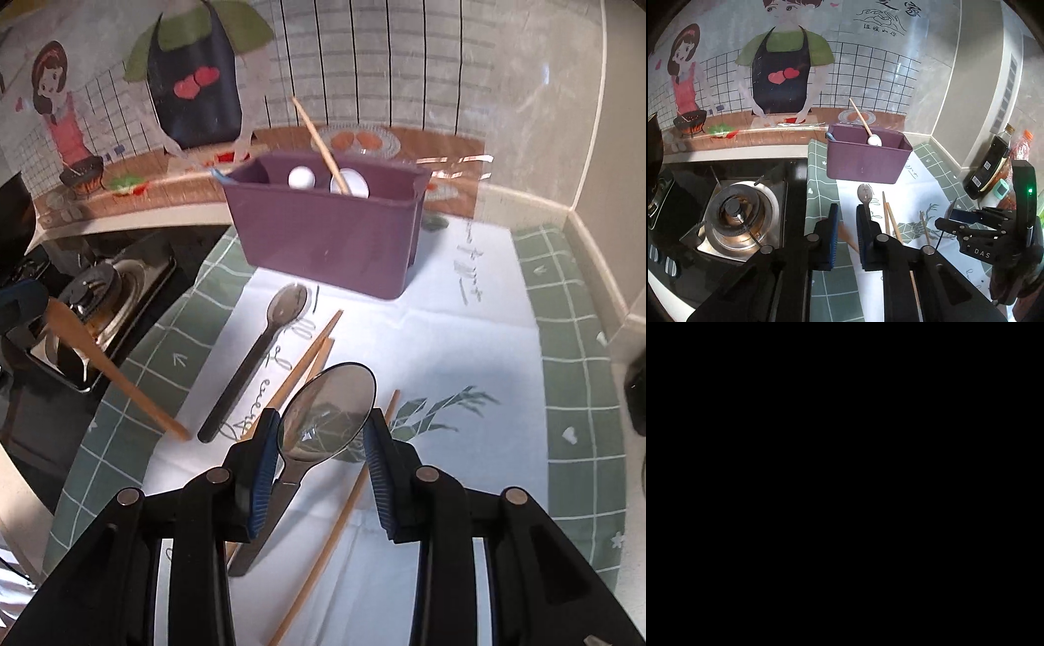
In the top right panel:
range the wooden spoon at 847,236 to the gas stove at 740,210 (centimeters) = 20
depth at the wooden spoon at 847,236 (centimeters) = 25
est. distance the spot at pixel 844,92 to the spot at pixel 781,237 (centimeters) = 38
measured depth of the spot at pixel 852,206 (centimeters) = 31
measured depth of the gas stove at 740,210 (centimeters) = 22
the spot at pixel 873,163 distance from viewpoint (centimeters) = 33
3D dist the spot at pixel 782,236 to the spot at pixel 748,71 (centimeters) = 41
